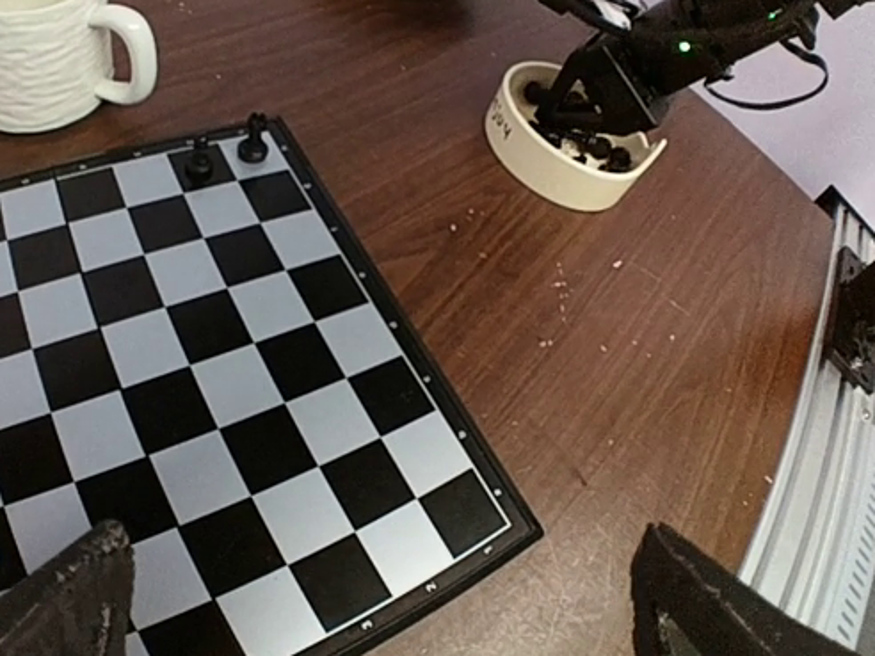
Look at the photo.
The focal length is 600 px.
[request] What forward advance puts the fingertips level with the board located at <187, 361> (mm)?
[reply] about 145 mm
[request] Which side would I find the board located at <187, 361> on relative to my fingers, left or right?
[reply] left
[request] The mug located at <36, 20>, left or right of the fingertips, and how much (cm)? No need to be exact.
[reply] left: 18 cm
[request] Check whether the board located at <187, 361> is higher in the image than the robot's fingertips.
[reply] yes
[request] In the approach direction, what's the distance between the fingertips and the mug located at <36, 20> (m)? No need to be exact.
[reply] about 0.23 m
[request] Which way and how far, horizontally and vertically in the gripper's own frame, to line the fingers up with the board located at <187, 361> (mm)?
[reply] left: 86 mm, down: 58 mm
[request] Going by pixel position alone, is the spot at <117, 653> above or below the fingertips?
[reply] below
